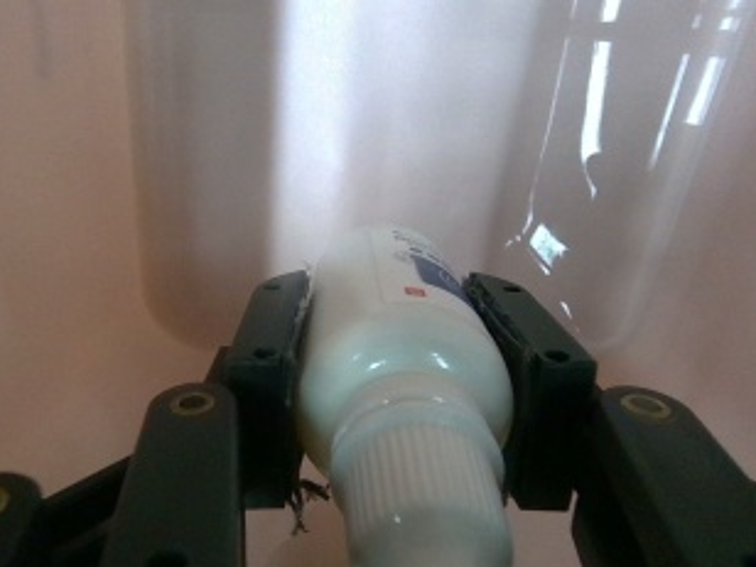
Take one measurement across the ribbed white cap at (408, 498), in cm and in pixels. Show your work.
True span ≈ 1.9 cm
Opposite edges: (342, 506), (498, 489)
Span in pixels = √((498 - 342)² + (506 - 489)²) = 157 px
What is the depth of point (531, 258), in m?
0.15
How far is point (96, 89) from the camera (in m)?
0.13
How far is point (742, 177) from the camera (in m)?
0.13
